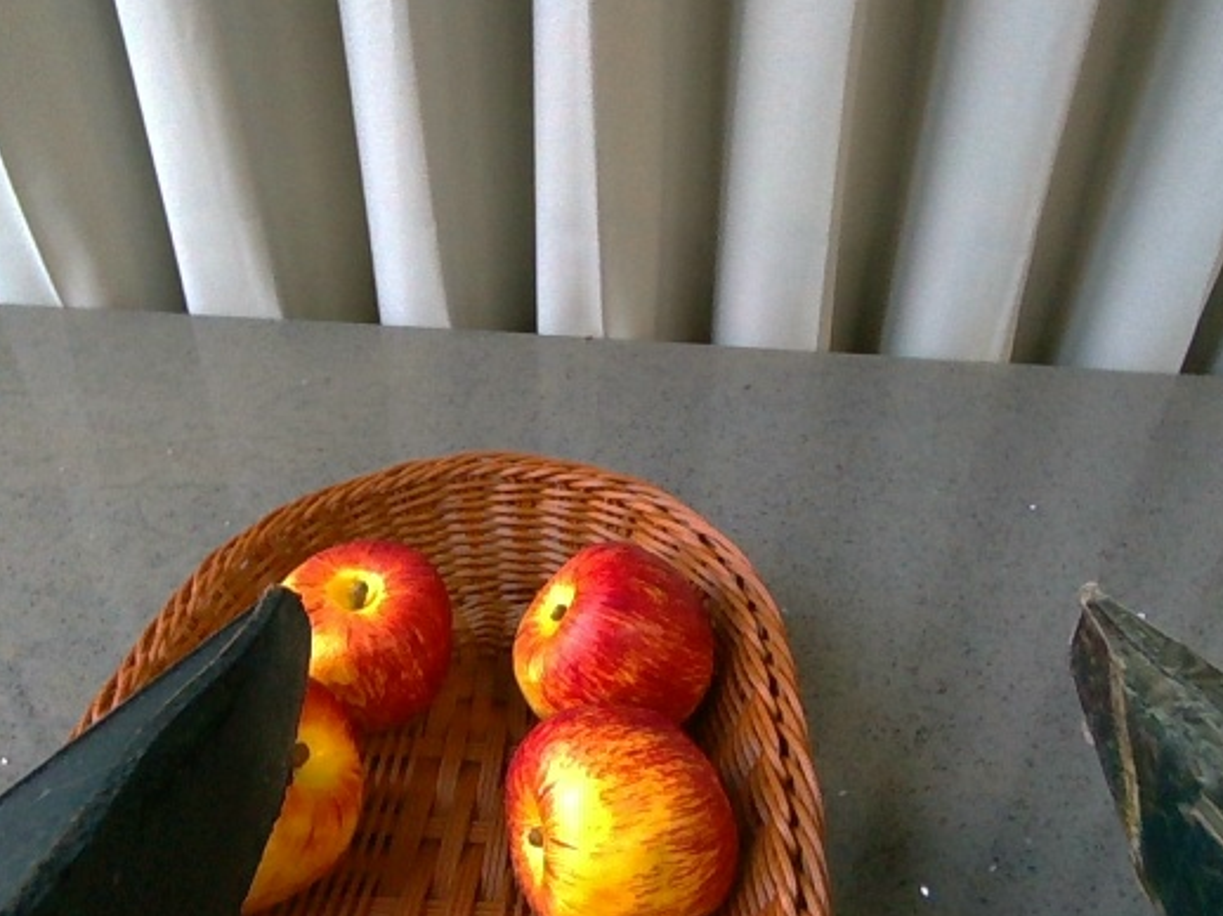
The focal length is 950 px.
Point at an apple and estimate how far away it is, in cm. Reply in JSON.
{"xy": [622, 818], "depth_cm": 26.4}
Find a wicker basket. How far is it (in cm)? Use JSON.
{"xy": [421, 895], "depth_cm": 31.3}
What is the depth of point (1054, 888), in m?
0.34
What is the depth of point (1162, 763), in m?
0.08
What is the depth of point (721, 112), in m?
0.64
